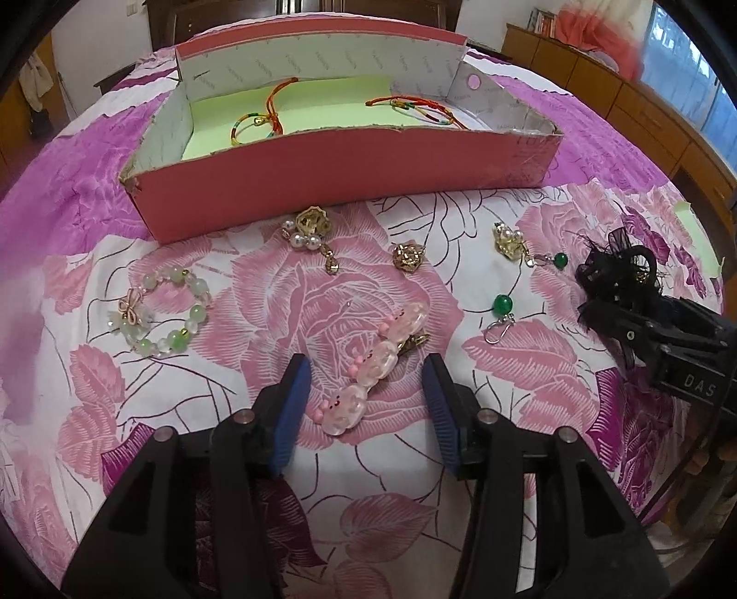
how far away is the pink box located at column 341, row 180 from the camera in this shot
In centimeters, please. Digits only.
12.1
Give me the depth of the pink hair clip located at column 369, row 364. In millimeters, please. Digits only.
103
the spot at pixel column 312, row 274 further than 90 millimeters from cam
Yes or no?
Yes.
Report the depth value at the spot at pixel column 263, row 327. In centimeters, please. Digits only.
10.7
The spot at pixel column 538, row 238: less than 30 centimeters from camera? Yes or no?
Yes.
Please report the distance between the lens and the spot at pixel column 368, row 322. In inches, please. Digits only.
4.5
